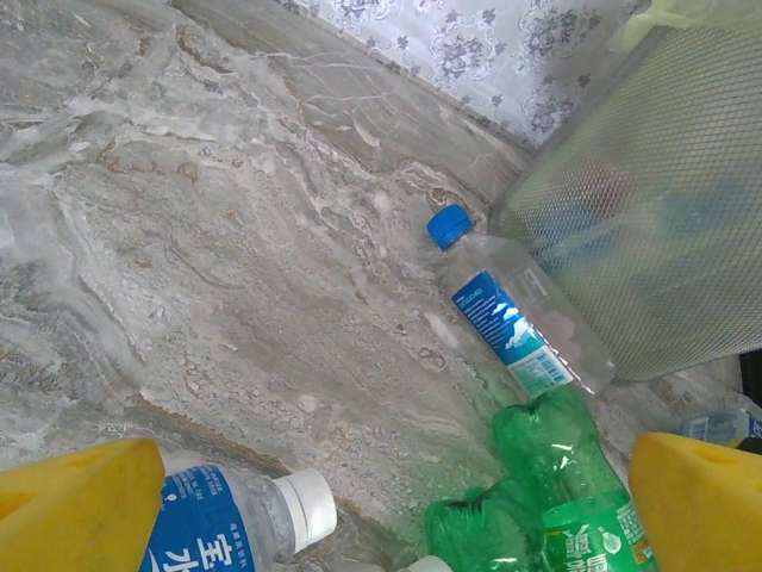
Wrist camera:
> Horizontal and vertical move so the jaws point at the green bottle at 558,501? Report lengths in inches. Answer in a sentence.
It needs 3.6 in right and 5.7 in down.
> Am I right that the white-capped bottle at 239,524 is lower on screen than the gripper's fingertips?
Yes.
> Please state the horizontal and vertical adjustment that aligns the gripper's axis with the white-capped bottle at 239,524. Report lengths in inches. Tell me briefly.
2.2 in left and 3.1 in down.
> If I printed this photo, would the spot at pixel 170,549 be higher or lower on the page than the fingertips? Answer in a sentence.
In the photo, the spot at pixel 170,549 appears lower than the fingertips.
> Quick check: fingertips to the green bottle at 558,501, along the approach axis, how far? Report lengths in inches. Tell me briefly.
Estimated 4.4 in.
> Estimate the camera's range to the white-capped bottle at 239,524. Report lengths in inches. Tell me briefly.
Close to 6.6 in.
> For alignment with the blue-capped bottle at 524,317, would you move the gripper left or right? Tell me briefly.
Right!
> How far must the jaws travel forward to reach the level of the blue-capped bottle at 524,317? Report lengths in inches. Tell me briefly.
7.7 in.
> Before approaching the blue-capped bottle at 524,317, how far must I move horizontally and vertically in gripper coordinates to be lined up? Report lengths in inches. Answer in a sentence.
Shift 3.4 in right and 3.0 in down.
